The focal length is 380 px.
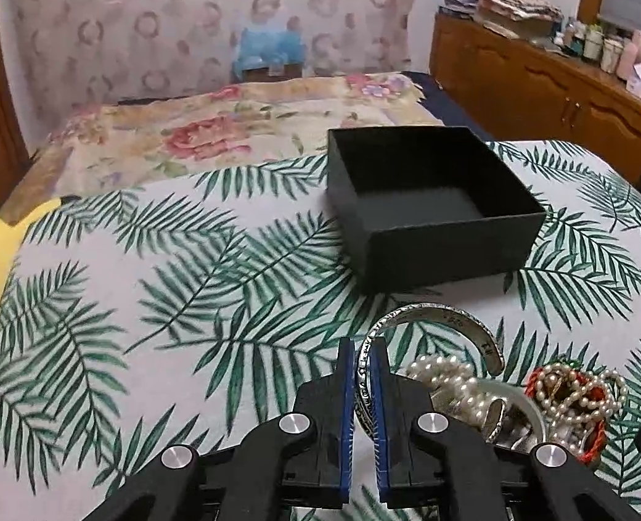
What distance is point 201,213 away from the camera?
12.14 inches

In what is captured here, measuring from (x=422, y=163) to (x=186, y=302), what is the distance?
0.23 m

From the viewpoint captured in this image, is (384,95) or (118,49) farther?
(118,49)

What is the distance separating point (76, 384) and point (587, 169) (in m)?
0.56

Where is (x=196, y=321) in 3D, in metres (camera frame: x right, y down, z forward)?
(-0.079, 0.039, 0.231)

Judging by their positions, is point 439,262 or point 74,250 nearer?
point 439,262

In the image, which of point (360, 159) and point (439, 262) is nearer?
point (439, 262)

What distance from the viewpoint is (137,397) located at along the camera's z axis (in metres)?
0.19

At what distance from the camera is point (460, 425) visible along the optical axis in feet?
0.24

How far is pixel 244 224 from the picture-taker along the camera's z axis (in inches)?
11.72

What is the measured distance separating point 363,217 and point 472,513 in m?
0.18

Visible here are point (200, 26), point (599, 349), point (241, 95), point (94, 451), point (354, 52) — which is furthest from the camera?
point (354, 52)

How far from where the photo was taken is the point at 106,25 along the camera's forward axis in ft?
4.77

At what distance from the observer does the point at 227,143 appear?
1.01 meters

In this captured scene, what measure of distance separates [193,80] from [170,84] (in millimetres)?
133

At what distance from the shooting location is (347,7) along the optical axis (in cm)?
173.1

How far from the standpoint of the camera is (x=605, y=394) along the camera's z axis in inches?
6.36

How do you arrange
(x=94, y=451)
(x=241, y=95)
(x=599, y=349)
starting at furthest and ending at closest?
(x=241, y=95), (x=599, y=349), (x=94, y=451)

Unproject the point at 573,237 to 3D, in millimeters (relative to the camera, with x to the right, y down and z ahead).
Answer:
(227, -20, 287)

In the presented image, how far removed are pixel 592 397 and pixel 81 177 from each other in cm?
109.9

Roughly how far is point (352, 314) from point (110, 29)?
207.5cm

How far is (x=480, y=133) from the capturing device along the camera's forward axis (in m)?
1.10

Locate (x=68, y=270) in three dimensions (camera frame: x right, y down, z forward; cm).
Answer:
(-20.8, 0.9, 26.0)
